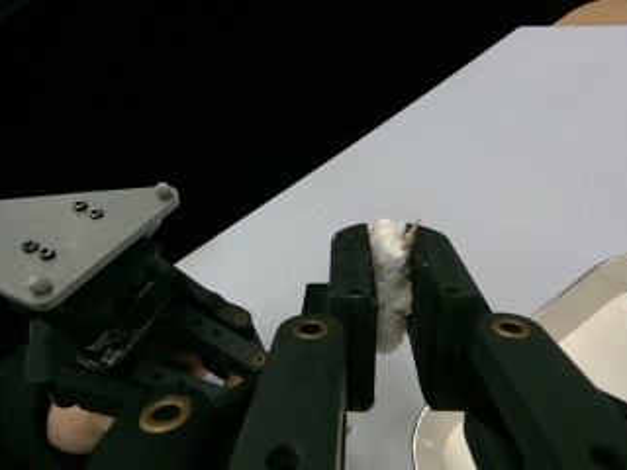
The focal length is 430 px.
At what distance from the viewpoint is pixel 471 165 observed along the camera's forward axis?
0.339m

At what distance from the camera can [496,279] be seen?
24.1cm

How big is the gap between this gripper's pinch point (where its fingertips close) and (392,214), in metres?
0.240

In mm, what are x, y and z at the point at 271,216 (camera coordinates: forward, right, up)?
(464, -44, 20)

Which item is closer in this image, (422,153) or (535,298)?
(535,298)

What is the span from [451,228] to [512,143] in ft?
0.326

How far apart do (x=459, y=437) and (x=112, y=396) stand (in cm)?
14.8

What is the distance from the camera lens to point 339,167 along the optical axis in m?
0.465

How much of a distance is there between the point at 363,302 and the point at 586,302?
166 mm

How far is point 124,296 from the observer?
193 millimetres

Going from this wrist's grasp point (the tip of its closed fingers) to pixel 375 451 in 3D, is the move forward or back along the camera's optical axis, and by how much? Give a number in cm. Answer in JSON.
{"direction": "forward", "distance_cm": 9.2}

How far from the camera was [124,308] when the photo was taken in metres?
0.195

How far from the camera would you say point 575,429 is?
0.152 feet

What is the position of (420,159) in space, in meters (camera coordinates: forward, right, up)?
(0.389, 0.100, 0.070)

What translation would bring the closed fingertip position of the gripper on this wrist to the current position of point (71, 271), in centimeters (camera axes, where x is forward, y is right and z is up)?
(5.6, -10.9, -0.7)

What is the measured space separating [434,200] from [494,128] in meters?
0.099

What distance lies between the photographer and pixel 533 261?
0.770ft

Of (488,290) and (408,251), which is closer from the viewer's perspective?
(408,251)

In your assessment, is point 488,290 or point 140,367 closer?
point 140,367

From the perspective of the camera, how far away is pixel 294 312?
1.038 ft

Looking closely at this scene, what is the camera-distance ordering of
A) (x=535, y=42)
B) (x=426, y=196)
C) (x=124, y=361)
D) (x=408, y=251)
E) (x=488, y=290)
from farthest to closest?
(x=535, y=42)
(x=426, y=196)
(x=488, y=290)
(x=124, y=361)
(x=408, y=251)

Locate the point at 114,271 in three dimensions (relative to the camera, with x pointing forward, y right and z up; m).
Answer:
(0.190, -0.085, -0.016)

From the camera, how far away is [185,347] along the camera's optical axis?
21.3cm

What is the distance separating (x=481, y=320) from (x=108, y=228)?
0.514 feet

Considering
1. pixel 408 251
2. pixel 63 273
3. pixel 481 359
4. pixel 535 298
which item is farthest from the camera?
pixel 535 298

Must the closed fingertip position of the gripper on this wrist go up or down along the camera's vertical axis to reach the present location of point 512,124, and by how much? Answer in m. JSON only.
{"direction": "up", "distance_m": 0.102}

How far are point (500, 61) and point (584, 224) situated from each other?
300 mm
